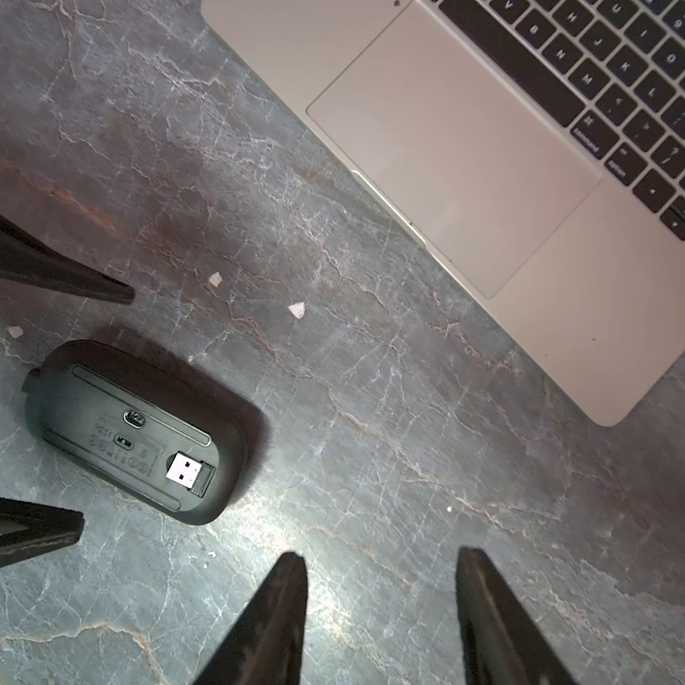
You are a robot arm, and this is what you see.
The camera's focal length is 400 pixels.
fingers -> the laptop: lateral, vertical, depth? A rough figure will do.
Right by 42 mm / up by 79 mm / forward by 169 mm
Estimate the straight-line distance from the gripper tips to the black mouse. A rough figure will do.
161 mm
How far left or right should I steer the arm to line up with the wireless mouse receiver? A rough figure will do.
Left by 90 mm
The wireless mouse receiver — depth? A rough figure will do.
188 mm
